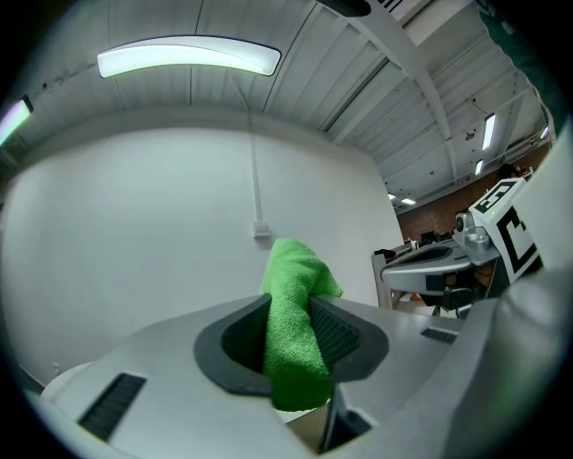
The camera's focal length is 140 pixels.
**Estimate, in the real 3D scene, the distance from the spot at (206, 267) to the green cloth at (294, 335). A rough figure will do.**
65 cm

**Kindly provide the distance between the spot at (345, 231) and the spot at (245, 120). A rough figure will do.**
127 cm

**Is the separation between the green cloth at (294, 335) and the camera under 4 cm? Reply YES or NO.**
NO

